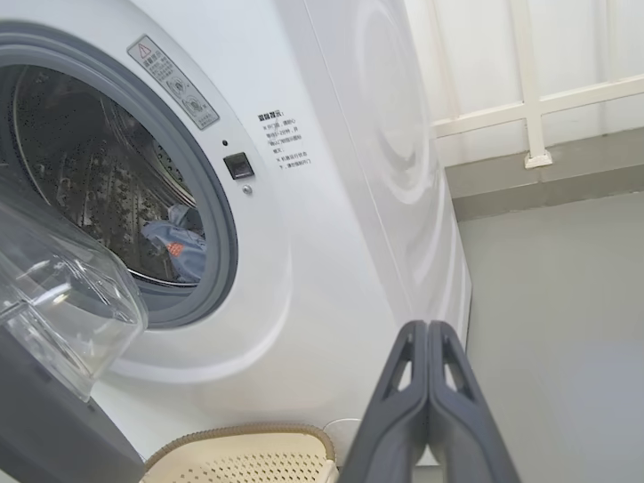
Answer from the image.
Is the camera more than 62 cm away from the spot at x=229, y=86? no
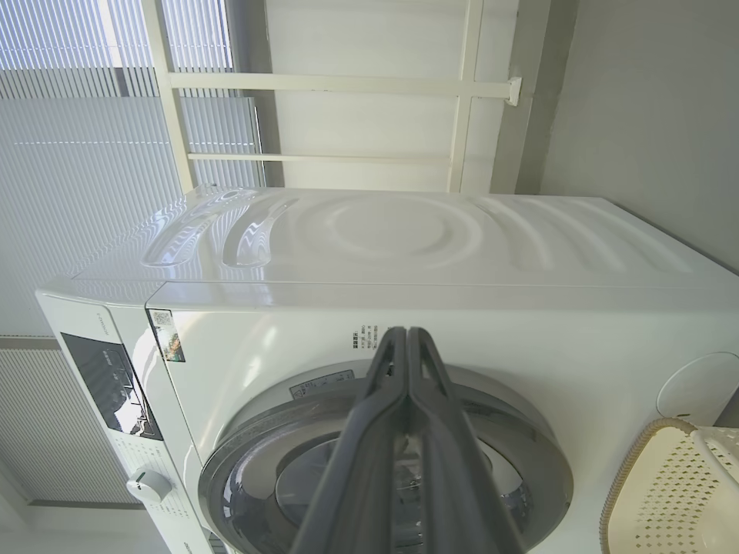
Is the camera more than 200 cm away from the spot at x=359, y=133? no
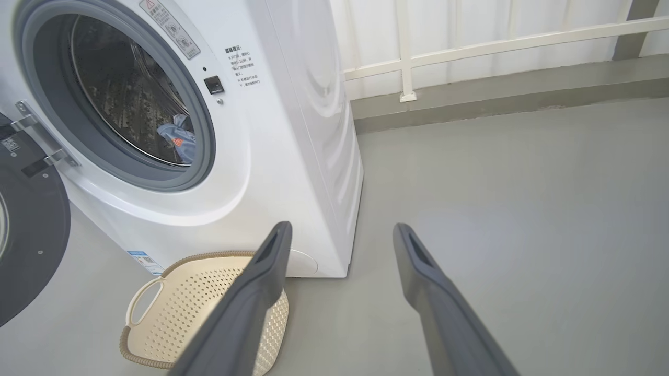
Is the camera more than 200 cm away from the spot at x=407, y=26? no
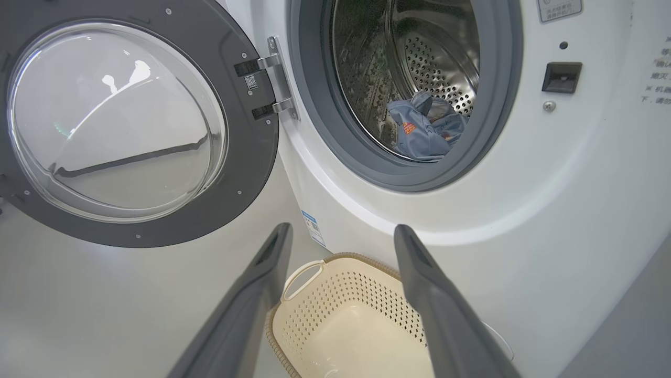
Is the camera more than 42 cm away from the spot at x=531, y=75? no
